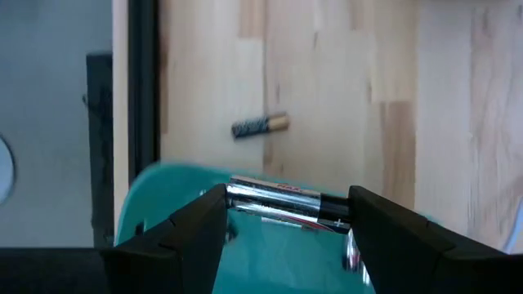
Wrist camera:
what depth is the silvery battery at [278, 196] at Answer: Roughly 10 cm from the viewpoint.
